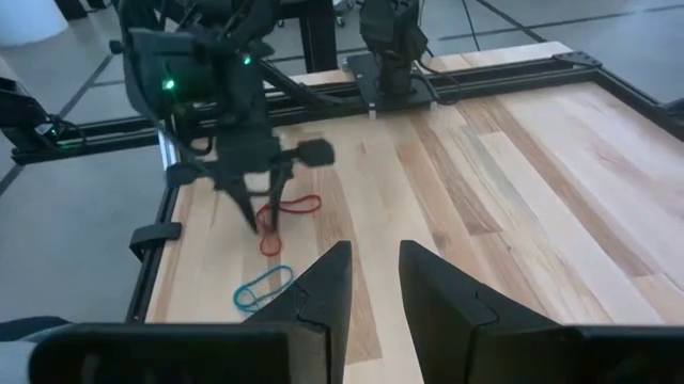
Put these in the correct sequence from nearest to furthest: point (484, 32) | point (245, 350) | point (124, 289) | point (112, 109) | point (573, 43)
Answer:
point (245, 350), point (124, 289), point (112, 109), point (573, 43), point (484, 32)

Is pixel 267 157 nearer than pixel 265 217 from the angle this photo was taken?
Yes

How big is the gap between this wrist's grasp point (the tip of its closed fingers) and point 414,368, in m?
0.244

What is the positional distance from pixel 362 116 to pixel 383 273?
312 millimetres

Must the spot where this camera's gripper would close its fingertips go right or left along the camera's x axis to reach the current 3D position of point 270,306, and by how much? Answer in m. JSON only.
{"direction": "left", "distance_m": 0.024}

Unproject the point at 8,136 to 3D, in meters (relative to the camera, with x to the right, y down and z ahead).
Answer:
(-0.520, -0.091, 0.532)

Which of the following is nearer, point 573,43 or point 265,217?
point 265,217

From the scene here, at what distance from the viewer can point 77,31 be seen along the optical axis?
12.086ft

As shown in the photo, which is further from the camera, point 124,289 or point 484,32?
point 484,32

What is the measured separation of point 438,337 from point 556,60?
751 millimetres

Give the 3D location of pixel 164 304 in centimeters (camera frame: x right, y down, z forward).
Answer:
(-19.1, 11.7, 36.6)

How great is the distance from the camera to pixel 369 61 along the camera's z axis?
2.250 feet

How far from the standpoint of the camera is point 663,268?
356 millimetres

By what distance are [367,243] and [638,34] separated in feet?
11.504

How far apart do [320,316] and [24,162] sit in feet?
2.370

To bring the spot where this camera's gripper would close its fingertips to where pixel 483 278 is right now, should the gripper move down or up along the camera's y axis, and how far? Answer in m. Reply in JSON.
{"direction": "down", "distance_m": 0.070}

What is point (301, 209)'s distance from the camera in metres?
0.450

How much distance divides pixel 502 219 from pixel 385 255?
6.01 inches

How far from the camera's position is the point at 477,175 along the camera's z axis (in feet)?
1.553

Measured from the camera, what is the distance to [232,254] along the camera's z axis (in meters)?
0.407

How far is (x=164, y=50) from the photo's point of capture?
0.995 ft

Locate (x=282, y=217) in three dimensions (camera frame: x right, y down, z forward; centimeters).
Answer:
(-7.7, 2.9, 44.3)

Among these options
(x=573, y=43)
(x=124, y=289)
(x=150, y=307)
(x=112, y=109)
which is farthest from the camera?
(x=573, y=43)

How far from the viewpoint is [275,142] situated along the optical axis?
0.344 metres

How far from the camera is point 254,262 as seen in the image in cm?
39.6

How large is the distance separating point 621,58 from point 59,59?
467.4 centimetres

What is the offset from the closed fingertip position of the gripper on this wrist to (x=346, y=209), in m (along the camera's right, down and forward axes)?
(-0.006, 0.001, 0.336)
